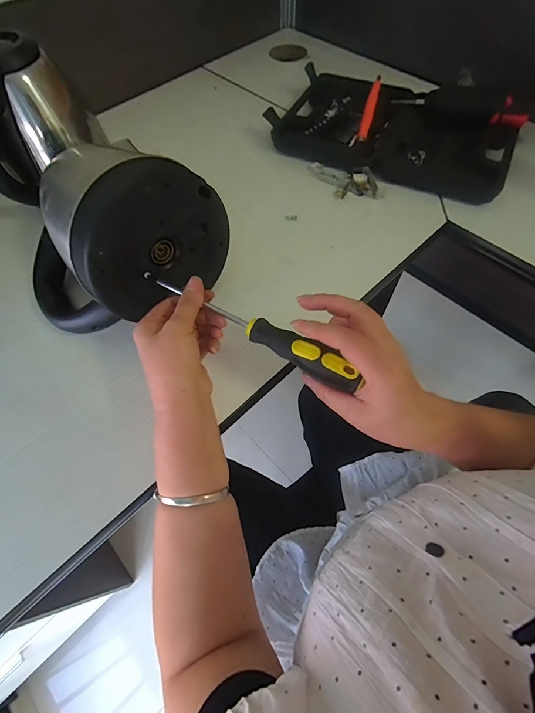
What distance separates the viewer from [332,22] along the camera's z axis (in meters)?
0.692

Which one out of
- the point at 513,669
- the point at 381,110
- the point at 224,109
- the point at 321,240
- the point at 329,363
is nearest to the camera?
the point at 513,669

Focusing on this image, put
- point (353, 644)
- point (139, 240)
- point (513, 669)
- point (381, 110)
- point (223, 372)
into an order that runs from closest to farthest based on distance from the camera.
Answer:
point (513, 669) → point (353, 644) → point (139, 240) → point (223, 372) → point (381, 110)

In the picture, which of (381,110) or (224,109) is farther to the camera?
(224,109)

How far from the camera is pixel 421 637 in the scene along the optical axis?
0.180m

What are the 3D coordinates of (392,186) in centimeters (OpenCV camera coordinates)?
(17.7, -24.1, 47.3)

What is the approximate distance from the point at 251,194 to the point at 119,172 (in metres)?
0.248

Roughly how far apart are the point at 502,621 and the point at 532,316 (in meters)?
0.445

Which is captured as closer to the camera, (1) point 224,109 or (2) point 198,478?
(2) point 198,478

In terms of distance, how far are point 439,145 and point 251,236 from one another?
1.060ft

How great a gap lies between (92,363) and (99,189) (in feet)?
0.603

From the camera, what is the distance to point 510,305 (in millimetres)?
495

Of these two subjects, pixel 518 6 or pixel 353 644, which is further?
pixel 518 6

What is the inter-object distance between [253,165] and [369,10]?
0.432 m

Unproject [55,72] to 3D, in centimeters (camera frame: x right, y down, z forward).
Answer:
(-25.6, -34.4, 40.3)

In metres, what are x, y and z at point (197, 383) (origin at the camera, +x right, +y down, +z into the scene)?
(-0.058, 0.022, 0.276)

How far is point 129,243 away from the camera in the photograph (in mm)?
307

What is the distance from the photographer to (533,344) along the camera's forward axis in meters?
0.510

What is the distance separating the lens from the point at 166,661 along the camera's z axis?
24.5cm

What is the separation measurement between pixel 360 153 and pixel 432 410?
1.323 ft

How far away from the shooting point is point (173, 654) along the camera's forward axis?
0.241 meters

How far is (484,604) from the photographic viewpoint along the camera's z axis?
18.9cm

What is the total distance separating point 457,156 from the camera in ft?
1.595
